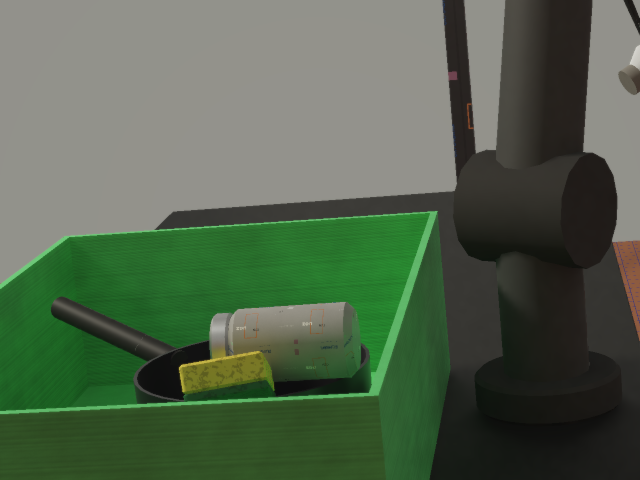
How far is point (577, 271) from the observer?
57.93 inches

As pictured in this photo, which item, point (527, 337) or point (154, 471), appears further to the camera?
point (527, 337)

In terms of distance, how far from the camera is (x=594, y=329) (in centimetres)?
175.6

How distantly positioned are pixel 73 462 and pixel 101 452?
22mm

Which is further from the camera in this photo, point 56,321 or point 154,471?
point 56,321

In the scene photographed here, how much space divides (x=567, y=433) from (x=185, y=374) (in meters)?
0.446

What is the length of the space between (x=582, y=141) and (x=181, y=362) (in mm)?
425

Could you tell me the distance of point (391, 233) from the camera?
1626 millimetres

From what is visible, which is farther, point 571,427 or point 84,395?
point 84,395

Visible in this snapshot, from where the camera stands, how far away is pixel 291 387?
1.426 metres

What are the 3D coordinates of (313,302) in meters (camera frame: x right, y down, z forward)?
(-0.007, 0.066, 1.654)

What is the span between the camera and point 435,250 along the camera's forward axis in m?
1.565

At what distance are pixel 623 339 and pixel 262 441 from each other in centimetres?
74.5

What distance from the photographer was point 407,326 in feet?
4.113

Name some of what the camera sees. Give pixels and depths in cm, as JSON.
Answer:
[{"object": "sponge", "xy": [228, 378], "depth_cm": 113.7}]

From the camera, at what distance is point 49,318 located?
62.83 inches

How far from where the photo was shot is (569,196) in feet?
4.648

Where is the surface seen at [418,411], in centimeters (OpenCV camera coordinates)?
(8.1, 14.1, 129.6)
